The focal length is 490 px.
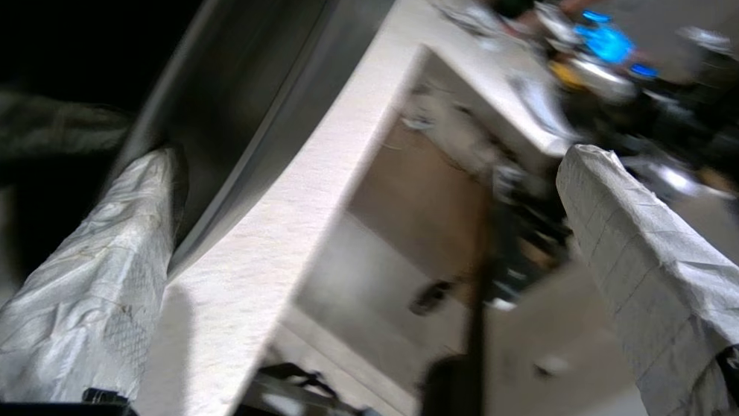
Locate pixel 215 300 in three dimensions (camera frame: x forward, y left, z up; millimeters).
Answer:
(274, 88, -53)

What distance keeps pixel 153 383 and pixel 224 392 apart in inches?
1.45

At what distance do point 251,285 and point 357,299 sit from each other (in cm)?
139.2

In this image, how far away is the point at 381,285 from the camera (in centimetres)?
178.0

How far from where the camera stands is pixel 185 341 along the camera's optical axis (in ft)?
0.82

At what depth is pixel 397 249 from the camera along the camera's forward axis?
6.433 ft

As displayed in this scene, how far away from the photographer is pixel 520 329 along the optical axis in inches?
19.16

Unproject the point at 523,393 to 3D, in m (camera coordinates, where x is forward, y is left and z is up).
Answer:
(0.435, -0.130, -0.158)

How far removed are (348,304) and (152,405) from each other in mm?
1420

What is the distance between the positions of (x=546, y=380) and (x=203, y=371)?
0.957 feet

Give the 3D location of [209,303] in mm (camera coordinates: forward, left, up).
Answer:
(271, 91, -53)

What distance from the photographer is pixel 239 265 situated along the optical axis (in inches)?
11.76

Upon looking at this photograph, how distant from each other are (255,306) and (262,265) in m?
0.03

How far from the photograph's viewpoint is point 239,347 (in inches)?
10.54

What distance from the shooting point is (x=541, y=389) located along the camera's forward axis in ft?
1.37

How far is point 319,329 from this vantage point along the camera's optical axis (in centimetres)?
147.8

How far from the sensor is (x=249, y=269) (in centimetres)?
30.3

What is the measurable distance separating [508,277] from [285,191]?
0.31m
